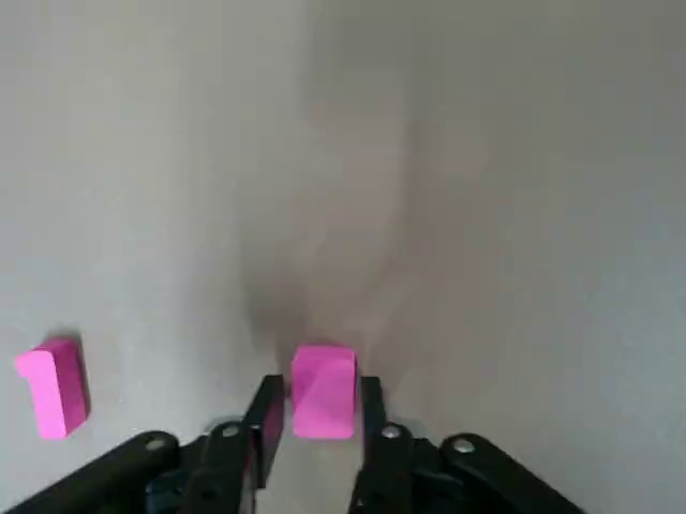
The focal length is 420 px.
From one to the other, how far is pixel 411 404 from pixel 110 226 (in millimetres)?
137

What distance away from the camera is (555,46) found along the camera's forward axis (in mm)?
140

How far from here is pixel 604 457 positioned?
167mm

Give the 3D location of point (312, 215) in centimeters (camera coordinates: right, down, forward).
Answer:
(-1.2, -1.7, 15.5)

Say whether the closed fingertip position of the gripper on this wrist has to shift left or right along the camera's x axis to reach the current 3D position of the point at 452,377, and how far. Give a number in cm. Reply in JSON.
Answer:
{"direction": "right", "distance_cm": 5.1}

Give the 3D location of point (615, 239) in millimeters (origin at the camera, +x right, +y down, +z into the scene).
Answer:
(99, -9, 151)

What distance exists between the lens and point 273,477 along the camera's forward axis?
176 millimetres

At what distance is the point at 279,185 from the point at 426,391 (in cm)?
9.8

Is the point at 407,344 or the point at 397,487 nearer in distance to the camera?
the point at 397,487

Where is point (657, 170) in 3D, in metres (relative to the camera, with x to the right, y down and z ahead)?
(0.110, -0.033, 0.146)

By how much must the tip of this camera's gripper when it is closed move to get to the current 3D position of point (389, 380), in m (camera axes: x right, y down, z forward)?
(0.026, -0.004, 0.009)

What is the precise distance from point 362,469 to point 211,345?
0.099 m

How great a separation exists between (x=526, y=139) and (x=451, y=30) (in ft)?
0.149

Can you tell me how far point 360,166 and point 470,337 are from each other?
77 millimetres

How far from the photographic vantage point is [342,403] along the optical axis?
0.154 metres

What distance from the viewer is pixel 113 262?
0.530 ft

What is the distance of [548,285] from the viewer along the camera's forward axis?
6.10 inches

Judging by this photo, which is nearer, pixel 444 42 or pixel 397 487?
pixel 397 487

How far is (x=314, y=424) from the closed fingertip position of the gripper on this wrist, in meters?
0.011

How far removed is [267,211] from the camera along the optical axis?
0.509ft

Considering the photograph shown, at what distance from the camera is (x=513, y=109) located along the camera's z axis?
144 mm

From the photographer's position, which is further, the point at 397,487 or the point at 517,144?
the point at 517,144

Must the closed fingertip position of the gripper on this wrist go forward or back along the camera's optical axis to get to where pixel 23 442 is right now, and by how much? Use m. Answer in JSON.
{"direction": "forward", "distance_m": 0.022}

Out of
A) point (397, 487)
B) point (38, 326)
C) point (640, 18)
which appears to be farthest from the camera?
point (38, 326)

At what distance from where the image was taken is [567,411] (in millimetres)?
164

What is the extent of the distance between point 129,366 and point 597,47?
0.211m

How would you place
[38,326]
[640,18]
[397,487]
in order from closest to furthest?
[397,487], [640,18], [38,326]
